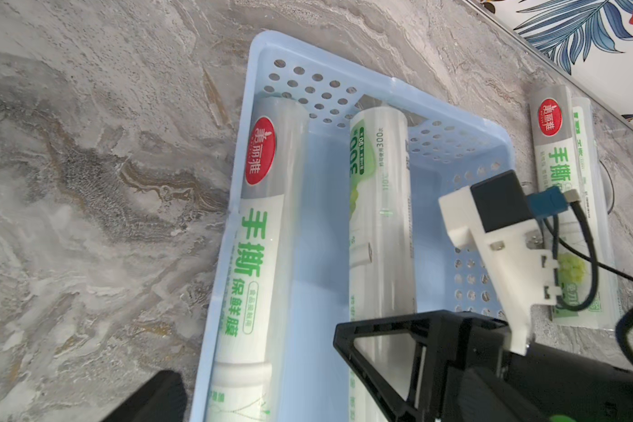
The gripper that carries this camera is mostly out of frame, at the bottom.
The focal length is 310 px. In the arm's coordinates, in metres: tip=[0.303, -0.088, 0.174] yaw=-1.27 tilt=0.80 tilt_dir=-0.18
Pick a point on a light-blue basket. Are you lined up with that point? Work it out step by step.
Light-blue basket: pixel (459, 146)
Going straight down, the gripper lands at: (249, 339)
Gap right in the image ~ 0.196 m
Gap up in the image ~ 0.157 m
Image right, in the arm's axes = (cos(yaw), sin(yaw)) = (cos(-1.27), sin(-1.27)) = (0.296, -0.955)
Image up, in the arm's axes = (-sin(yaw), cos(yaw)) = (0.955, 0.296)
Move = gap right * image right + gap up * image up = 0.196 * (0.296, -0.955) + 0.157 * (0.955, 0.296) = (0.208, -0.141) m
New position = tip + move = (0.303, -0.088) + (0.208, -0.141) = (0.511, -0.229) m
Length of the move = sqrt(0.208**2 + (-0.141)**2) = 0.251 m
Lined up (within 0.02 m)? 0.251 >= 0.02, so no
